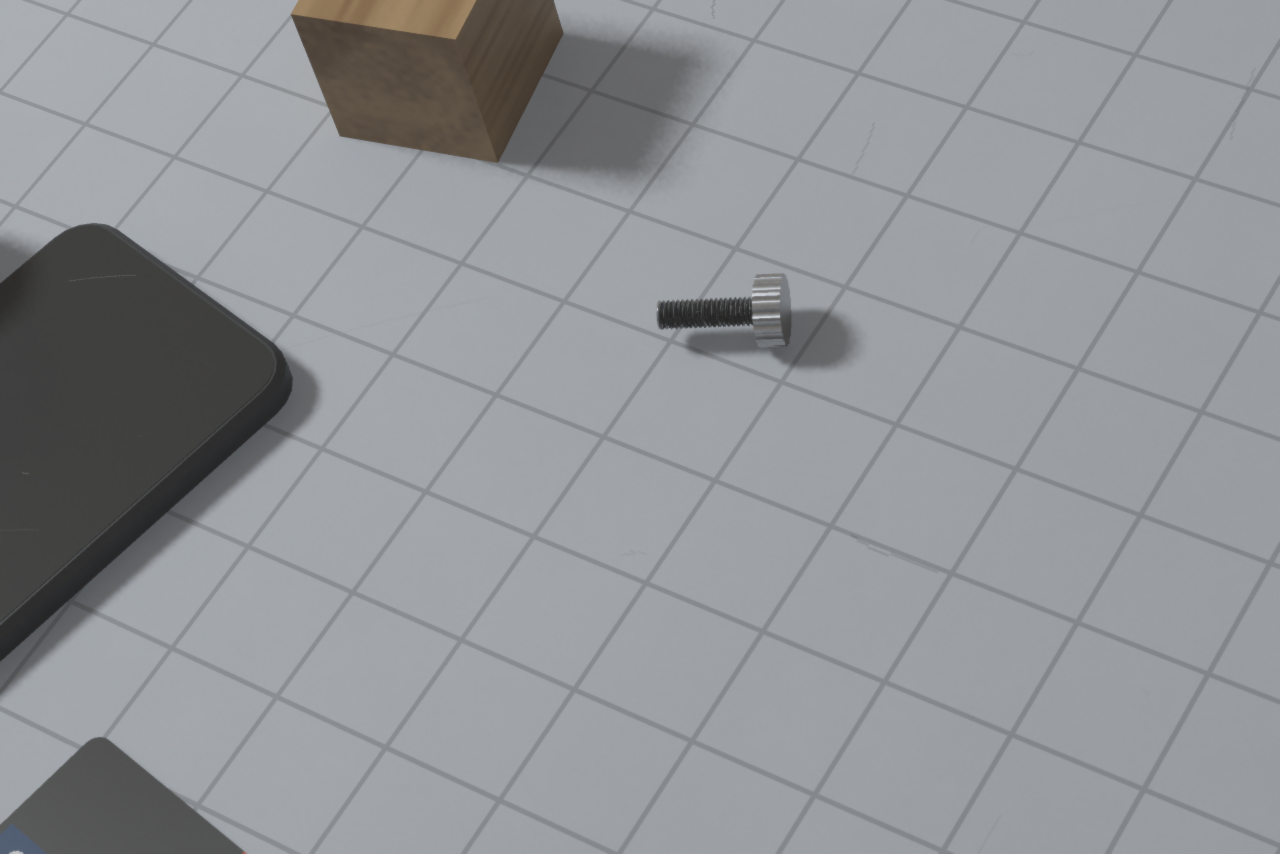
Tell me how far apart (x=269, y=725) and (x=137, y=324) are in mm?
101

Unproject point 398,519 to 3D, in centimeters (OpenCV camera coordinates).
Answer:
(-4.7, 1.8, 59.0)

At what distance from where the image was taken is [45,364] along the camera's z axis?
0.621 meters

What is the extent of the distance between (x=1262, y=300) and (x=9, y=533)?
24.8cm

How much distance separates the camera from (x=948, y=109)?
0.626 m

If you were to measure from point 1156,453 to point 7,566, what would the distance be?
0.222 meters

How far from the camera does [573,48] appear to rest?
25.88 inches

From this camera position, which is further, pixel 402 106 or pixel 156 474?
pixel 402 106

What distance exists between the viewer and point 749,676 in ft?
1.816

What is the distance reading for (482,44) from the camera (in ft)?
2.046

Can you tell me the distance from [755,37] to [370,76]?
0.083 m

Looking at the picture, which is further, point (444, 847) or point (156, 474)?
point (156, 474)

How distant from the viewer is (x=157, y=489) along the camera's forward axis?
59.6 centimetres

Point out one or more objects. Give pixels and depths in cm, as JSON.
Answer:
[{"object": "block", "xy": [429, 68], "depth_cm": 62.3}]

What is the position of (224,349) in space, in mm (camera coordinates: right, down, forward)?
(-84, -16, 614)

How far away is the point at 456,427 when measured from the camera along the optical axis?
1.972ft

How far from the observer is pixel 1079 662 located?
1.779 ft

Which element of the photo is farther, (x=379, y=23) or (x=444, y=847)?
(x=379, y=23)
